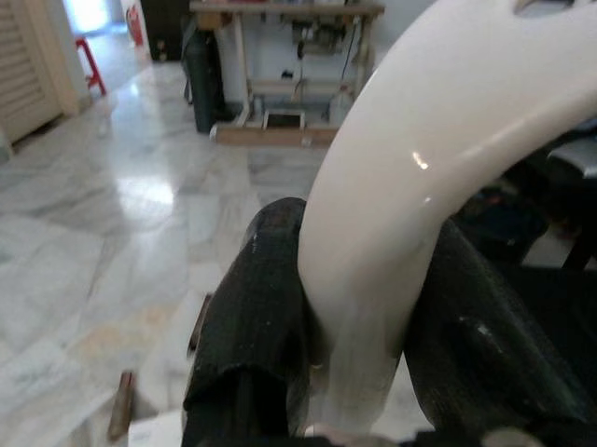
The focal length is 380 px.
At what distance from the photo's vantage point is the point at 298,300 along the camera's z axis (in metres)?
0.06

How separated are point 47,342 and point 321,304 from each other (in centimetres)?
125.7

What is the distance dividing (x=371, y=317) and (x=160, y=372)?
105.8 centimetres

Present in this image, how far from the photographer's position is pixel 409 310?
6.4 cm

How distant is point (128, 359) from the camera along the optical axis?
1006 mm

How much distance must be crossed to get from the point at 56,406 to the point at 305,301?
1.11 meters

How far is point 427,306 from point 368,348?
0.54 inches

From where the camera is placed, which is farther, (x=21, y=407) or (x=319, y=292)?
(x=21, y=407)

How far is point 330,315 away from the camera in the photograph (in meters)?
0.06

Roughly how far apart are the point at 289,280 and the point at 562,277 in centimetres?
110.4

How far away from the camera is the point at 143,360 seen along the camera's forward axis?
1004 millimetres

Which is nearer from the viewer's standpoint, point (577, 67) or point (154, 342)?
point (577, 67)

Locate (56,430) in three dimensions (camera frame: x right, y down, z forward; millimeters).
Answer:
(-545, 481, 862)

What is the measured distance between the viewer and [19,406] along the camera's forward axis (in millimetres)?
907

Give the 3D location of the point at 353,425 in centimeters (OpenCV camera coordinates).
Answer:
(1.4, 4.9, 9.0)

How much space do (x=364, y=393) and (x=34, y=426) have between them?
3.579ft

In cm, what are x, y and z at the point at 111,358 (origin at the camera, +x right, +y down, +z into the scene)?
(-49.5, 37.1, 101.1)

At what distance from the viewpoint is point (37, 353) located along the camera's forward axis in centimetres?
102.5

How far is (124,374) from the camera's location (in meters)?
0.94

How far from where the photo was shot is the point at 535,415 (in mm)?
67
